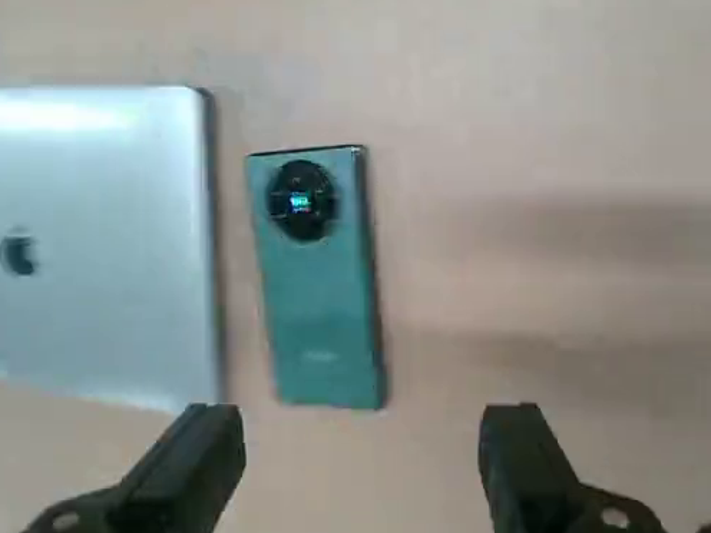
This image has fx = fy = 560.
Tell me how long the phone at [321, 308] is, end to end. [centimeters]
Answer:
15.2 cm
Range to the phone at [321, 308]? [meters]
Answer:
0.319 m
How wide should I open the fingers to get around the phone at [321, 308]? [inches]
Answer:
2.7 in
